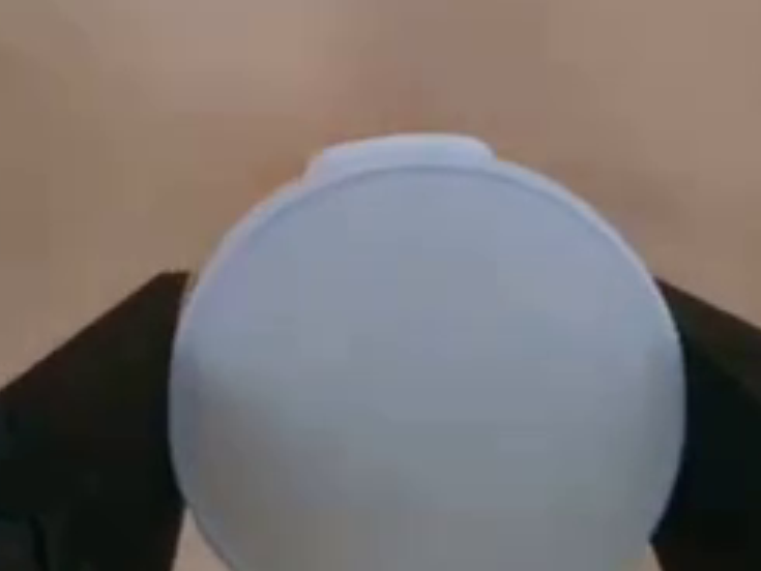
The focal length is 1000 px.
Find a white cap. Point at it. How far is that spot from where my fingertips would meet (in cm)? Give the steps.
Where the fingertips would meet: at (393, 344), depth: about 10.9 cm
White cap: at (427, 423), depth: about 8.5 cm
Ahead = object depth - fingertip depth = 8.5 - 10.9 = -2.4 cm
Right of the fingertips: about 0.1 cm
Down from the fingertips: about 0.3 cm
Total distance = sqrt(ahead^2 + right^2 + down^2) = sqrt((-2.4)^2 + 0.1^2 + 0.3^2) = 2.4 cm
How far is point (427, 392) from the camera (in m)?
0.085
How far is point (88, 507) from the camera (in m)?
0.074
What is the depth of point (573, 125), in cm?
19.3
